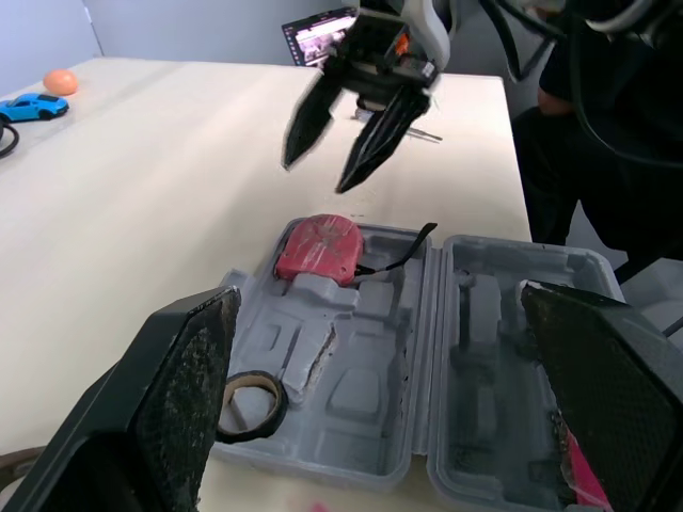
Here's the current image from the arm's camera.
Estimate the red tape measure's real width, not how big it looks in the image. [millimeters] 59 millimeters
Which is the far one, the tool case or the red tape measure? the red tape measure
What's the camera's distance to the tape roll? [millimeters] 230 millimeters
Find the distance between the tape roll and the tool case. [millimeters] 56 millimeters
